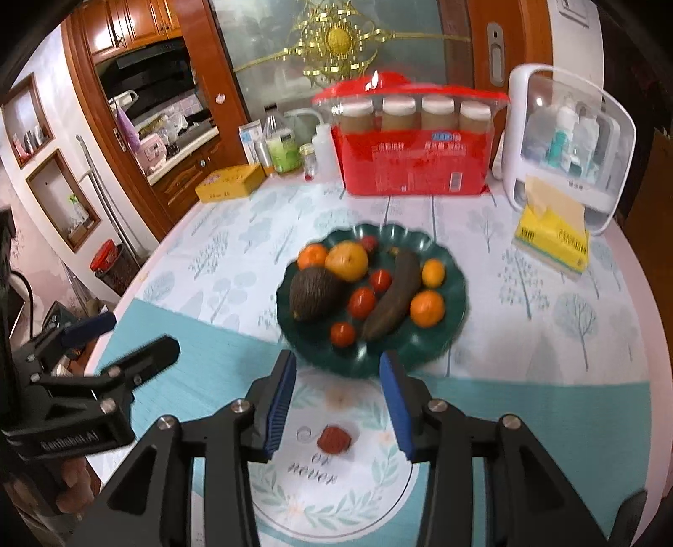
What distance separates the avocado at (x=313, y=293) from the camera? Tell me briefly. Roughly 29.2 centimeters from the viewpoint.
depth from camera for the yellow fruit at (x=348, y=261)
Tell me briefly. About 31.7 centimeters.
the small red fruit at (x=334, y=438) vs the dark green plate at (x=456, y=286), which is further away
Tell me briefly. The dark green plate, it's more distant.
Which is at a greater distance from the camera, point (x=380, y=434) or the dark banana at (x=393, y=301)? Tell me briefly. The dark banana at (x=393, y=301) lies farther out.
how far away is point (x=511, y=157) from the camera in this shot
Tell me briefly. Roughly 34.2 centimeters from the viewpoint.
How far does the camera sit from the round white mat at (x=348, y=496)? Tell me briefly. 19.4 centimeters, roughly.
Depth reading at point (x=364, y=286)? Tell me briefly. 34.1 centimeters, roughly.
